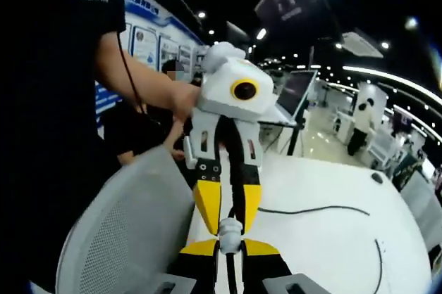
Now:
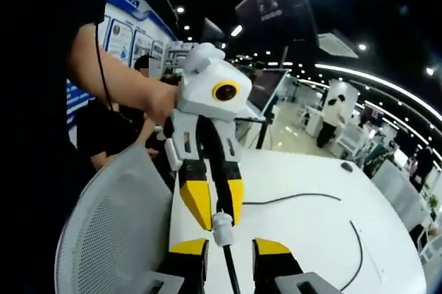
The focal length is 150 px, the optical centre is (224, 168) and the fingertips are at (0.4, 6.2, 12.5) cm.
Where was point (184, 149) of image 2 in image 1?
[200, 148]
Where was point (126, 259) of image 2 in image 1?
[138, 259]
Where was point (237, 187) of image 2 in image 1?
[254, 192]
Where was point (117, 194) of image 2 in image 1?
[136, 194]
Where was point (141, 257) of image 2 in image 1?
[155, 258]
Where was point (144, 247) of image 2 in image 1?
[159, 248]
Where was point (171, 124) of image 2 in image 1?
[190, 122]
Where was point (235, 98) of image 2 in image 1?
[255, 97]
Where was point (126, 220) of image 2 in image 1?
[143, 220]
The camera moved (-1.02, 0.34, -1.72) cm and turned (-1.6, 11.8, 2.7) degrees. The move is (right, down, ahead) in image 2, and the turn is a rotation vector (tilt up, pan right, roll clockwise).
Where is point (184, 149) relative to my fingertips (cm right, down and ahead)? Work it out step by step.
Same point in image 1: (200, 148)
Lens distortion: small
Corrected for the turn = (200, 148) rotated by (1.6, -11.8, -2.7) degrees = (165, 144)
Disparity in x = 165 - 184 = -19 px
Pixels from centre = 165 - 224 = -59 px
Depth = (focal length · move right - pixels from centre · move ahead) / disparity = (150 · (-1.02) - (-59) · (-1.72)) / (-19) = (-153 - 101.48) / (-19) = -254.48 / (-19) = 13.4 cm
Right of the camera = (x - centre x) · depth / focal length = (184 - 224) · 13.4 / 150 = -3.6 cm
Down from the camera = (y - centre y) · depth / focal length = (149 - 168) · 13.4 / 150 = -1.7 cm
From the fingertips = (right, down, depth) - fingertips = (-3.6, -1.7, 13.4) - (0.4, 6.2, 12.5) = (-4.0, -7.9, 0.9) cm
Between the fingers? no
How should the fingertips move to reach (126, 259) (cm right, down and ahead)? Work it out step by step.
Same point in image 1: (138, 259)
Lens distortion: too large to triangulate
Estimated depth ≈ 18.0 cm
Right of the camera ≈ -16.8 cm
Down from the camera ≈ 15.7 cm
From the fingertips = (right, down, depth) - fingertips = (-16.8, 15.7, 18.0) - (0.4, 6.2, 12.5) = (-17.2, 9.5, 5.5) cm
Between the fingers? no
